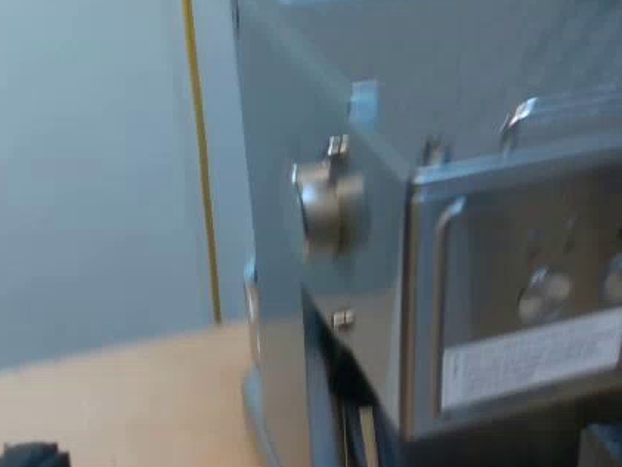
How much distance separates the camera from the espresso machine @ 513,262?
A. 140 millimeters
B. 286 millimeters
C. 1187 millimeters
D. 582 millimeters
B. 286 millimeters
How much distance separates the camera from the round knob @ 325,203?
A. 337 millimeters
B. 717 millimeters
A. 337 millimeters
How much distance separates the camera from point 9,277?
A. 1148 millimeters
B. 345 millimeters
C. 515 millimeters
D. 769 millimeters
A. 1148 millimeters
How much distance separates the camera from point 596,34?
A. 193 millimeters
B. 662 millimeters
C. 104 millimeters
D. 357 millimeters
D. 357 millimeters
